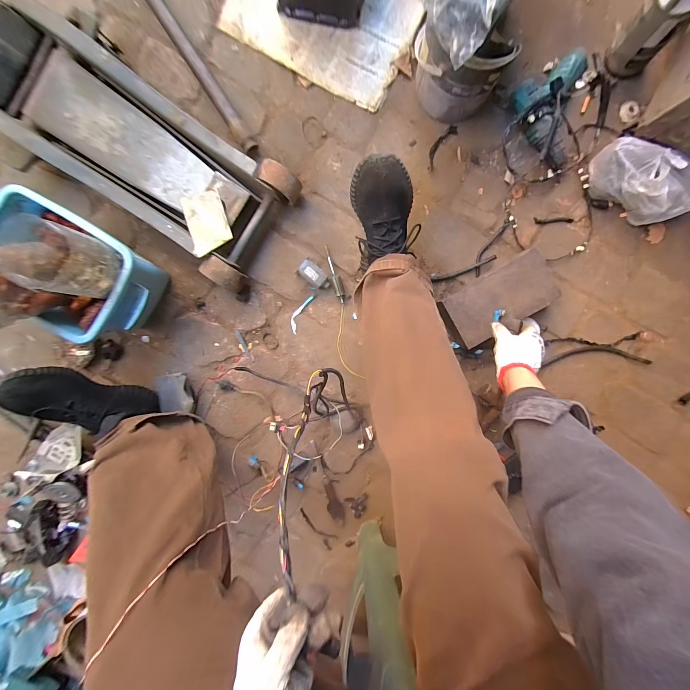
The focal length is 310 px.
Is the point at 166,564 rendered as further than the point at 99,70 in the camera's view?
No

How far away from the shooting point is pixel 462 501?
1.000ft

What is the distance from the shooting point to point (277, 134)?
2.192 feet

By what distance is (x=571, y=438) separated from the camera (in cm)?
34.5

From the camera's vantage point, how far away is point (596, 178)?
0.617 meters

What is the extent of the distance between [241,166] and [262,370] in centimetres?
41.8

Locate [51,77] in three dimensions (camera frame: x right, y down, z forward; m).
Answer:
(-0.519, -0.472, 0.545)

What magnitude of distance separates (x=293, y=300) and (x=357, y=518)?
0.531m

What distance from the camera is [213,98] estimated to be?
0.641 metres

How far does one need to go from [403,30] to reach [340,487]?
988 mm

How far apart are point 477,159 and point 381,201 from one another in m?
0.326

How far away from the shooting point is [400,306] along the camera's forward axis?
484 mm

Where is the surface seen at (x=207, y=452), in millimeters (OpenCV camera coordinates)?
(-269, 210, 602)

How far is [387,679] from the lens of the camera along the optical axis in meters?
0.477

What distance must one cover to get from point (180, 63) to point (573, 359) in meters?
1.075

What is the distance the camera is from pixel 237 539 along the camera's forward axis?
0.721 metres

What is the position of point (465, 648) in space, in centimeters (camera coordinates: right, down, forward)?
(11.7, 29.6, 30.0)

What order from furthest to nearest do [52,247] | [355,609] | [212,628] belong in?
[355,609]
[52,247]
[212,628]

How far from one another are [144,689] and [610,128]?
114.9cm

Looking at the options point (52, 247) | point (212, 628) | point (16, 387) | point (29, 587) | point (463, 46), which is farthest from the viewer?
point (29, 587)

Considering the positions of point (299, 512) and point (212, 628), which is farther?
point (299, 512)

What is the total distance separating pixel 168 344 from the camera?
27.89 inches

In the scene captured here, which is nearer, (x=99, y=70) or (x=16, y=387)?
(x=16, y=387)
